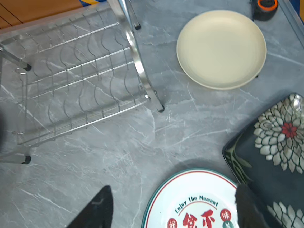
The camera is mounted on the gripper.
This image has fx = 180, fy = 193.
forward gap from the jaw tips along the gripper's axis to the black floral plate at column 302, row 158: 17.2 cm.
range to the plain cream plate at column 221, row 49 from gripper tips: 37.7 cm.
side shift to align with the black floral plate at column 302, row 158: 23.5 cm to the right.
